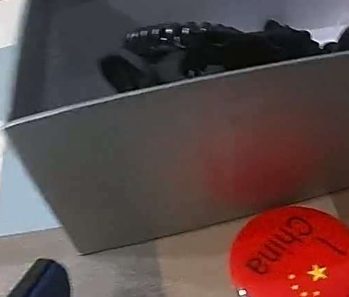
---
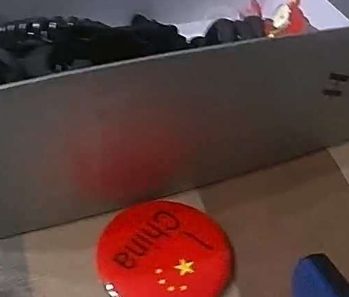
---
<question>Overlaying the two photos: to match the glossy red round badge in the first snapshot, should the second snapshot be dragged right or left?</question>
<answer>right</answer>
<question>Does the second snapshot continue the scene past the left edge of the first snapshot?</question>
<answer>no</answer>
